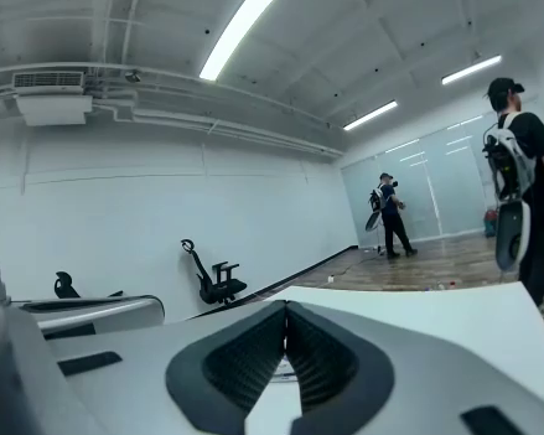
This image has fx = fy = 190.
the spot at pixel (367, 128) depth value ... 417 cm
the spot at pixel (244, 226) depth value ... 308 cm
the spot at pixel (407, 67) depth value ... 234 cm
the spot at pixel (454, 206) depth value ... 288 cm
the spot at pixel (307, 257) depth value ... 375 cm
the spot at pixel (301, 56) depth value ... 246 cm
